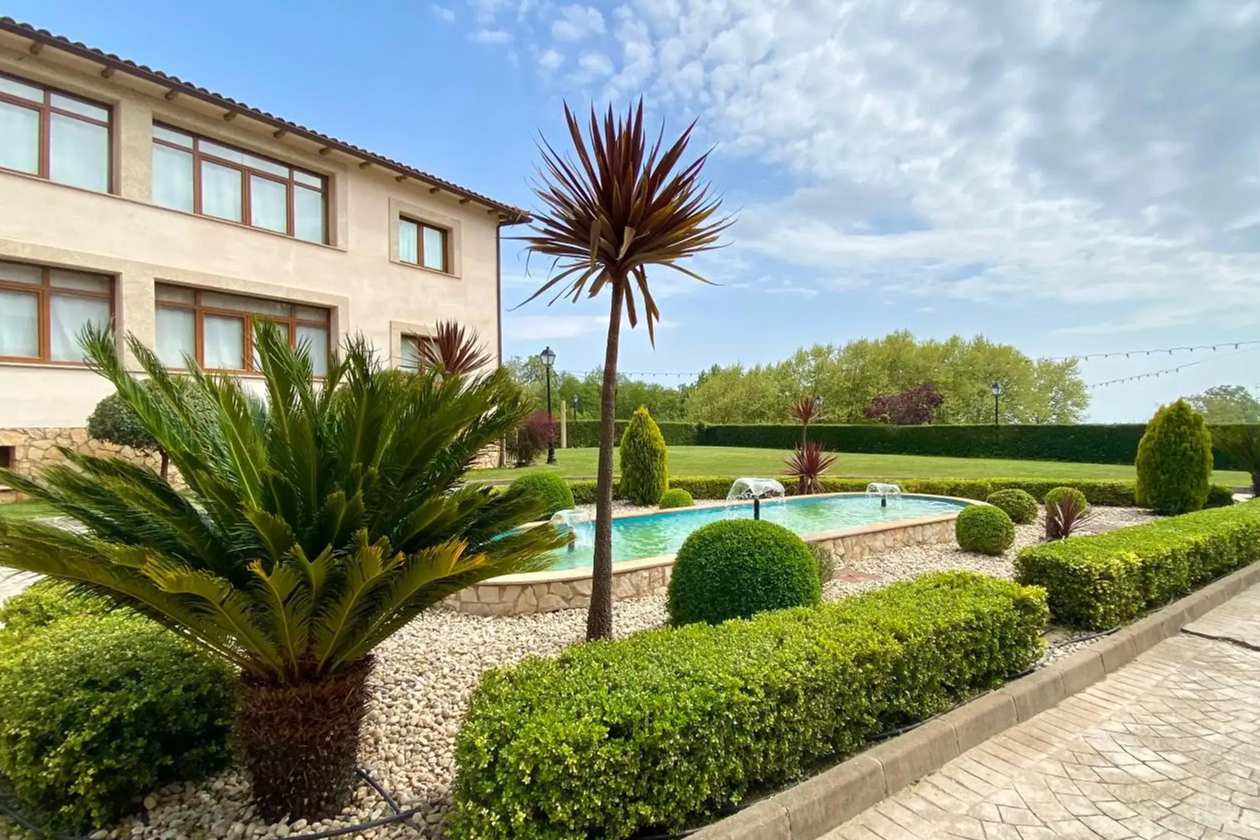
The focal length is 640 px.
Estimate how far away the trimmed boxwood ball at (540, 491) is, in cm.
318.2
